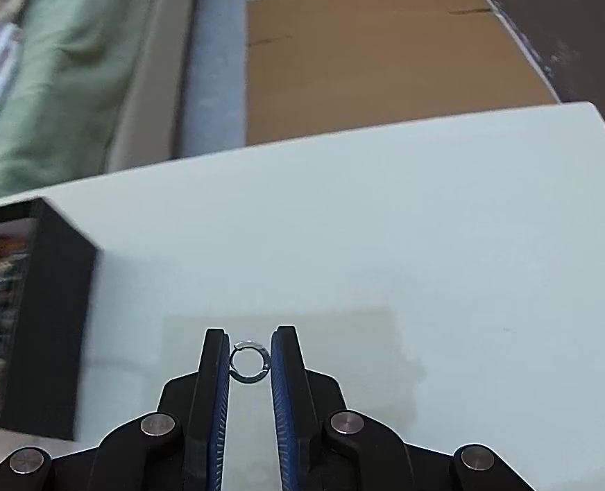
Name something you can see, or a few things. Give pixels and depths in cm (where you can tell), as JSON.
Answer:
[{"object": "box", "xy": [46, 325], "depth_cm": 17.5}, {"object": "table", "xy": [448, 277], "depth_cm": 19.2}, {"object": "small silver ring", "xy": [250, 365]}]

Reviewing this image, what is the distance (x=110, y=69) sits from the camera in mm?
536

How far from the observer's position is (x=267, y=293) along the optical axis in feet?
0.672

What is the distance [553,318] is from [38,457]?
198 mm

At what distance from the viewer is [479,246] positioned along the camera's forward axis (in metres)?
0.195

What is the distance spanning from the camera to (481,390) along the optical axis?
166mm

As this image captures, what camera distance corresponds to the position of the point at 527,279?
0.599 feet

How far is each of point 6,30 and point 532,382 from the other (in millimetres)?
657

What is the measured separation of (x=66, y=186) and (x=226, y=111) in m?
0.698

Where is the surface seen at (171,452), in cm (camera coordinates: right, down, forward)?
(-2.4, 4.0, 7.2)

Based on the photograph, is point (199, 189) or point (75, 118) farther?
point (75, 118)

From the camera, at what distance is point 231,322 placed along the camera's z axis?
20.1 centimetres

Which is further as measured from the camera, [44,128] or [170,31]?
[170,31]

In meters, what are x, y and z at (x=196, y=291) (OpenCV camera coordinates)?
(-0.053, 0.024, 0.211)

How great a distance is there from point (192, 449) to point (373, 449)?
0.034 meters

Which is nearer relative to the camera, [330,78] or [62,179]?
[62,179]

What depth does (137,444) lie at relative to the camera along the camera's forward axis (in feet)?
0.230

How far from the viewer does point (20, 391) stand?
0.149 m
